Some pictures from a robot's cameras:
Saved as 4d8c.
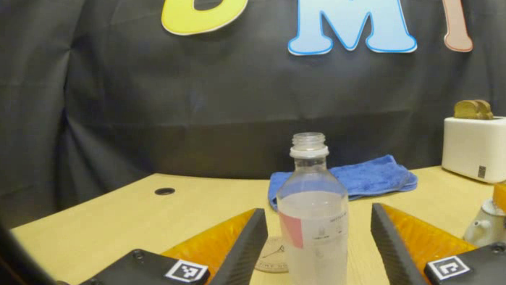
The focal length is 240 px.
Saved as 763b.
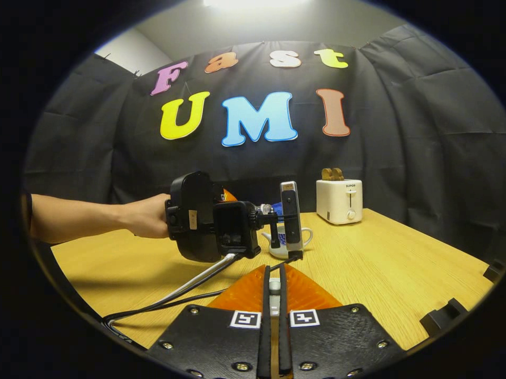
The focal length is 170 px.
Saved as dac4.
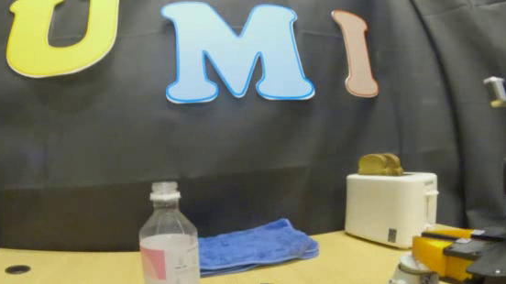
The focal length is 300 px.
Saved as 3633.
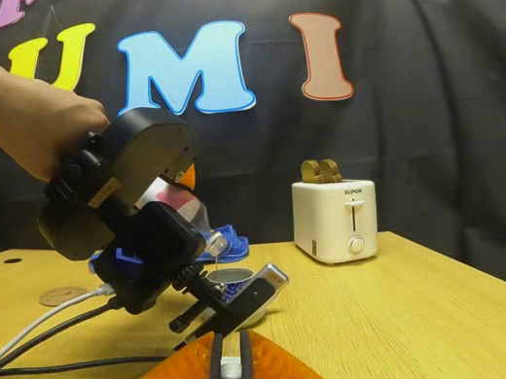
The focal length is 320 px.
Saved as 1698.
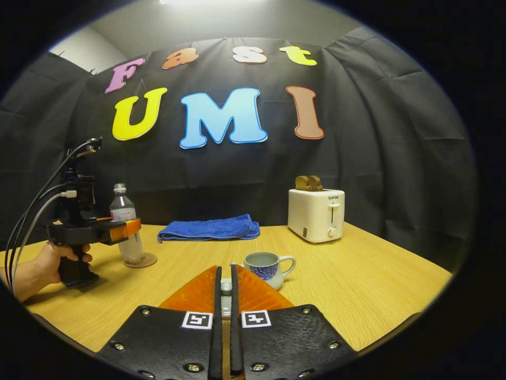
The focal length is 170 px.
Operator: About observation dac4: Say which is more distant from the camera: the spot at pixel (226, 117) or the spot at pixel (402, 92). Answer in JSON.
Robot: {"answer": "spot at pixel (402, 92)"}
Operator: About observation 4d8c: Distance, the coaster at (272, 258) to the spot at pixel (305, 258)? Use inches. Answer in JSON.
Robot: {"answer_in": 5.3}
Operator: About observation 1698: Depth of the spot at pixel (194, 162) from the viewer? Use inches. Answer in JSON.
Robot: {"answer_in": 24.5}
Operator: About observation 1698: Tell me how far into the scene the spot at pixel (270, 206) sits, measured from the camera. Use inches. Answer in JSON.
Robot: {"answer_in": 26.2}
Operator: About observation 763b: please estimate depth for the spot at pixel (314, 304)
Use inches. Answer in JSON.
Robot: {"answer_in": 2.8}
